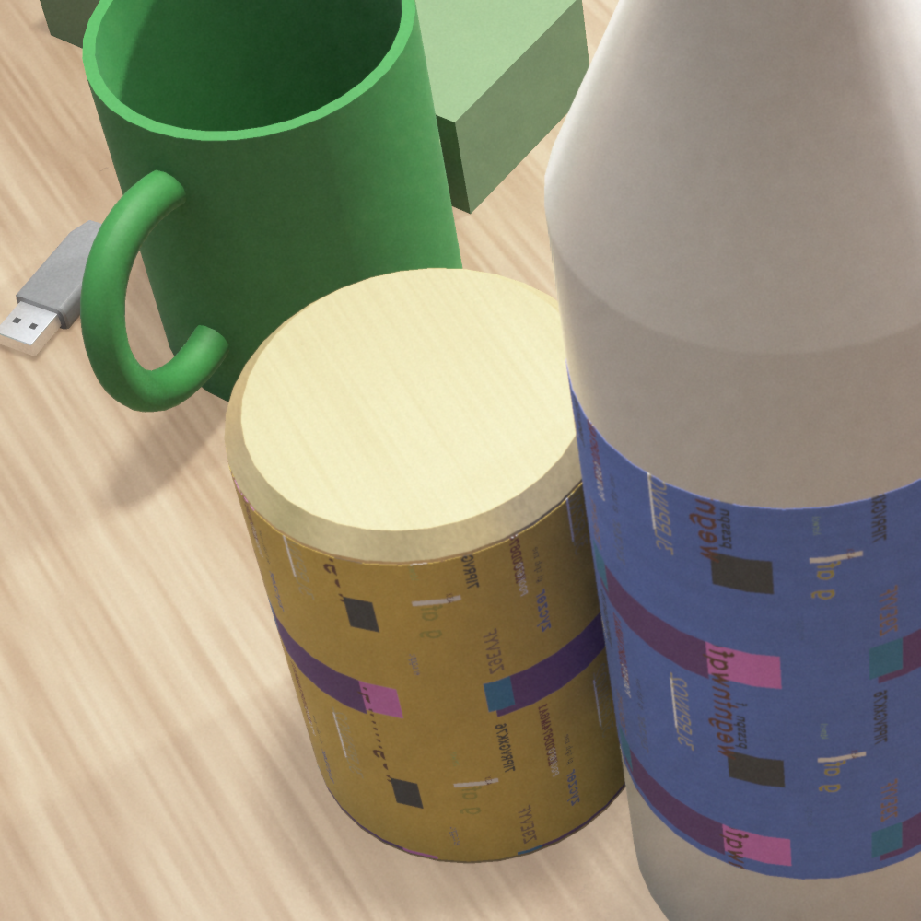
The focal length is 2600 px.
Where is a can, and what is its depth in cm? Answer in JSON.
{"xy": [432, 560], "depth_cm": 46.8}
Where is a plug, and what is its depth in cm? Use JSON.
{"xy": [50, 294], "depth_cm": 66.7}
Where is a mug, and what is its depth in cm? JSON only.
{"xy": [254, 188], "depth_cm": 58.3}
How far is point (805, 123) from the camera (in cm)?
36.6
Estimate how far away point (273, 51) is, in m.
0.649
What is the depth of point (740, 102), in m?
0.366
